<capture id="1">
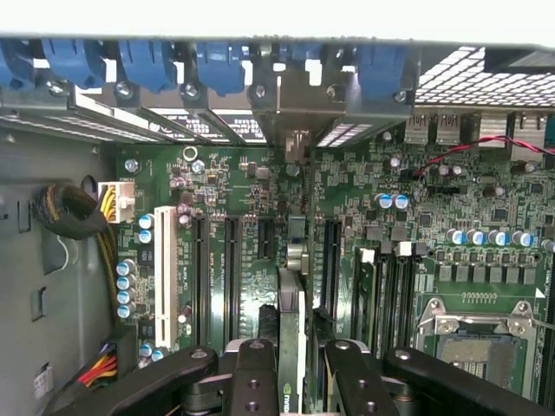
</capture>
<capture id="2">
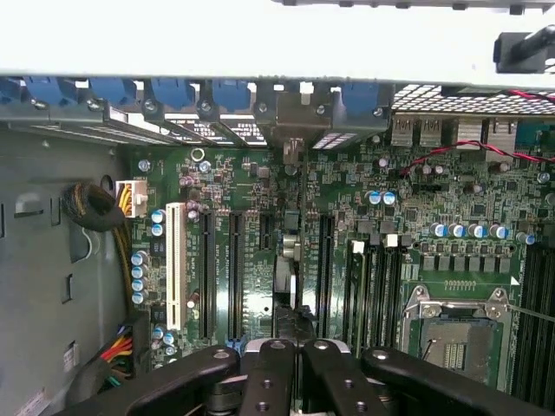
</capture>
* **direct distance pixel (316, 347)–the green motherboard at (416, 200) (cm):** 16.1
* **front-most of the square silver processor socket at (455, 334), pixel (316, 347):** pixel (316, 347)
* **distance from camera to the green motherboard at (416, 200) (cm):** 23.2
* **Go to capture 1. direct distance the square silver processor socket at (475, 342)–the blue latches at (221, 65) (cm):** 22.5
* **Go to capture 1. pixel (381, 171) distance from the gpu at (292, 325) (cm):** 11.6
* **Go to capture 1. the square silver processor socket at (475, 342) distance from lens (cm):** 21.5
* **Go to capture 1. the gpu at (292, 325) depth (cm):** 13.8
